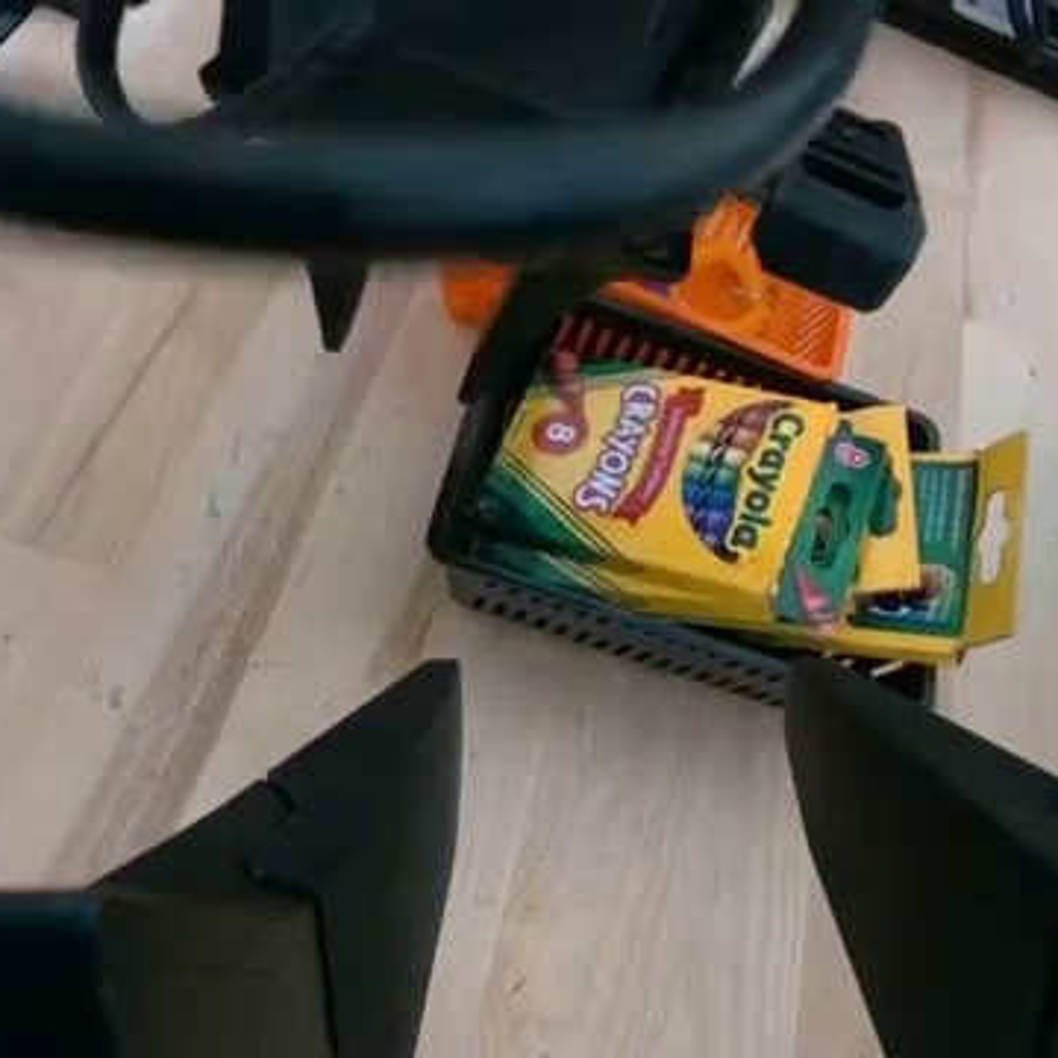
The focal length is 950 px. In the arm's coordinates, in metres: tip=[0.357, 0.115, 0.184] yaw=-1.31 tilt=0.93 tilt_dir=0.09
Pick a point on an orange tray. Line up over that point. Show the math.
Orange tray: pixel (745, 307)
Where the gripper would land: (426, 939)
Error right in the image: about 0.103 m
Error up in the image: about 0.223 m
Image right, in the arm's axes = (cos(yaw), sin(yaw)) = (cos(-1.31), sin(-1.31)) = (0.258, -0.966)
Image up, in the arm's axes = (-sin(yaw), cos(yaw)) = (0.966, 0.258)
Move = error right * image right + error up * image up = 0.103 * (0.258, -0.966) + 0.223 * (0.966, 0.258) = (0.242, -0.042) m
New position = tip + move = (0.357, 0.115) + (0.242, -0.042) = (0.599, 0.073) m
Length of the move = sqrt(0.242^2 + (-0.042)^2) = 0.246 m
Already lined up (within 0.02 m)? 0.246 >= 0.02, so no
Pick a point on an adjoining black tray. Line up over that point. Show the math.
Adjoining black tray: pixel (706, 656)
Where the gripper would land: (426, 939)
Error right in the image: about 0.075 m
Error up in the image: about 0.077 m
Image right, in the arm's axes = (cos(yaw), sin(yaw)) = (cos(-1.31), sin(-1.31)) = (0.258, -0.966)
Image up, in the arm's axes = (-sin(yaw), cos(yaw)) = (0.966, 0.258)
Move = error right * image right + error up * image up = 0.075 * (0.258, -0.966) + 0.077 * (0.966, 0.258) = (0.094, -0.053) m
New position = tip + move = (0.357, 0.115) + (0.094, -0.053) = (0.451, 0.062) m
Length of the move = sqrt(0.094^2 + (-0.053)^2) = 0.108 m
Already lined up (within 0.02 m)? 0.108 >= 0.02, so no
